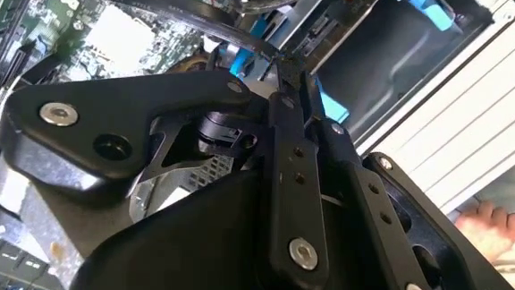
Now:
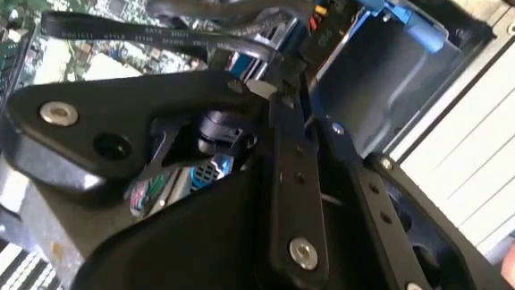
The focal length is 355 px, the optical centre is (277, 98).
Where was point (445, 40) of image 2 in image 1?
[452, 21]
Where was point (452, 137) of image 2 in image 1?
[425, 115]
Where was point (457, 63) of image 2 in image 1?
[457, 41]
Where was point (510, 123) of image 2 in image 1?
[475, 107]
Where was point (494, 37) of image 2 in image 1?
[493, 22]
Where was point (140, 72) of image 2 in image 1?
[148, 27]
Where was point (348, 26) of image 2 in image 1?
out of view
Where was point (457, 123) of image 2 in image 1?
[431, 103]
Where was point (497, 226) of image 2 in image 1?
[451, 197]
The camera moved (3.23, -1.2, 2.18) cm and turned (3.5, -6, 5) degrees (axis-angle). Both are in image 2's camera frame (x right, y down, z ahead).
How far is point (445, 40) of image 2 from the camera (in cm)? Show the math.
In image 1: (452, 21)
Lens distortion: small
Without the rotation = (452, 21) rotated by (-3.5, 6, -5) degrees = (491, 22)
Parallax in x = 491 - 445 = 46 px
Pixels from centre = 491 - 277 = 214 px
Depth = (focal length * move right - pixels from centre * move ahead) / parallax = (355 * 3.23 - 214 * 2.18) / 46 = (1146.65 - 466.52) / 46 = 680.13 / 46 = 14.8 cm
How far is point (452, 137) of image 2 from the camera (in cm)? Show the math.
In image 1: (425, 115)
Lens distortion: small
Without the rotation = (425, 115) rotated by (-3.5, 6, -5) degrees = (473, 123)
Parallax in x = 473 - 452 = 21 px
Pixels from centre = 473 - 277 = 196 px
Depth = (focal length * move right - pixels from centre * move ahead) / parallax = (355 * 3.23 - 196 * 2.18) / 21 = (1146.65 - 427.28) / 21 = 719.37 / 21 = 34.3 cm
